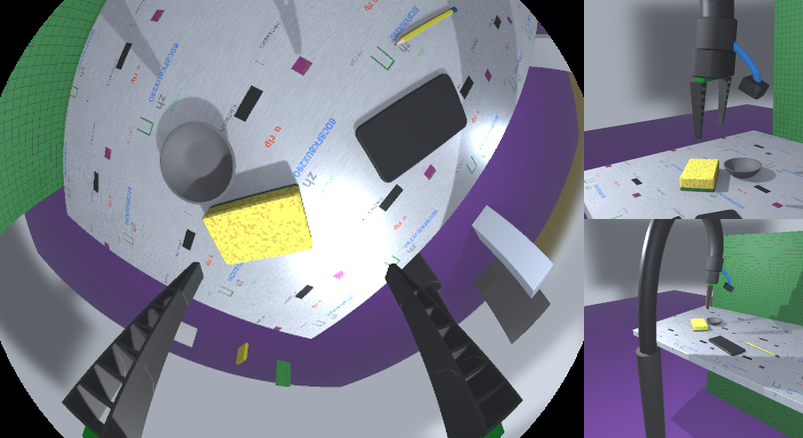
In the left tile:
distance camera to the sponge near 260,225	204 mm
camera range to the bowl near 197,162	194 mm
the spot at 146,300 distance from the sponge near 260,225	2700 mm
